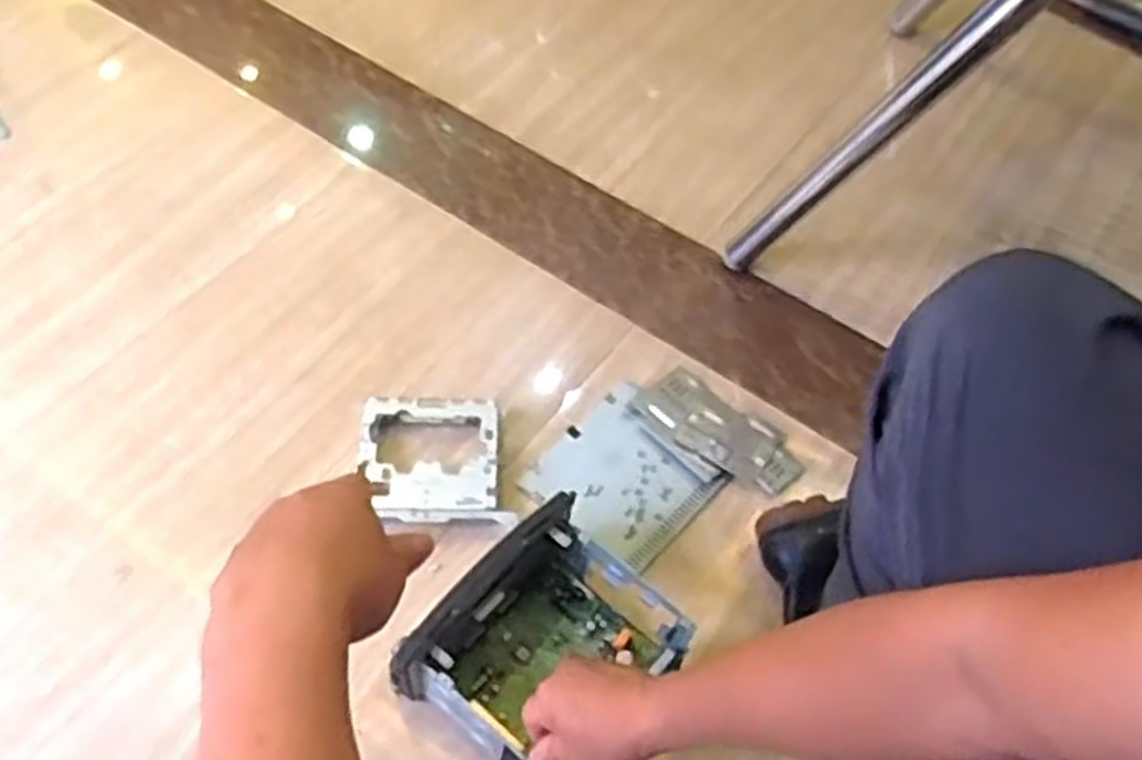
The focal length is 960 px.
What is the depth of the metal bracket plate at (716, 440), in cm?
101.0
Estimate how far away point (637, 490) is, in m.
0.985
